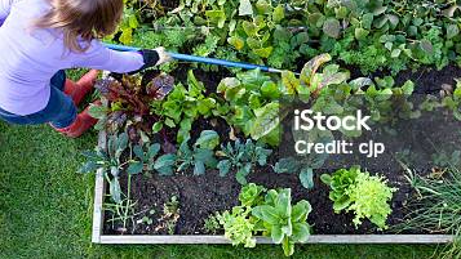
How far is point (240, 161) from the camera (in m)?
3.980
